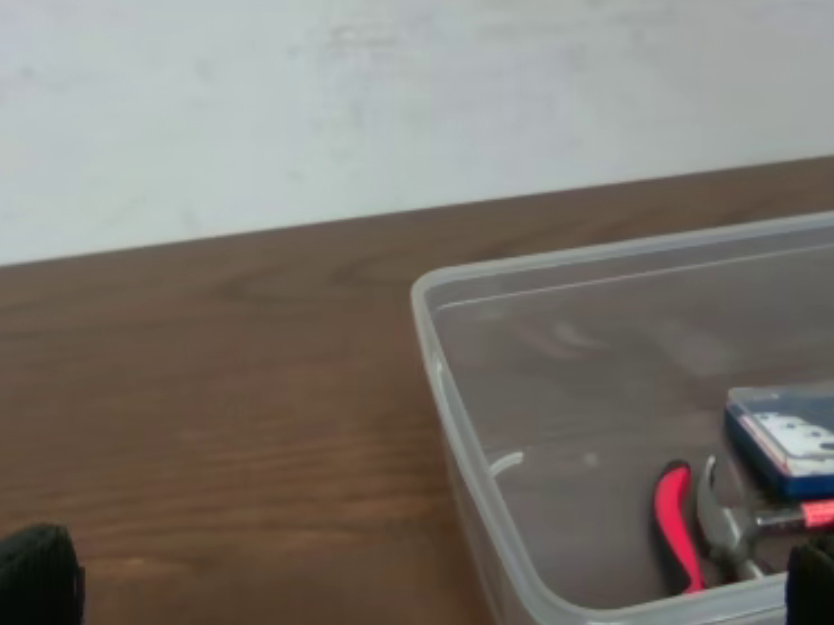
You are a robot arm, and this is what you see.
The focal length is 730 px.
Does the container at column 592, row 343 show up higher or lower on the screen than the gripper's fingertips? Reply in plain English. In the frame, the container at column 592, row 343 appears higher than the gripper's fingertips.
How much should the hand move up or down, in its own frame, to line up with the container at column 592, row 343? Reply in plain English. You'd move 10.2cm down.
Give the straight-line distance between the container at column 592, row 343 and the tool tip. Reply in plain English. Something like 28.0cm.
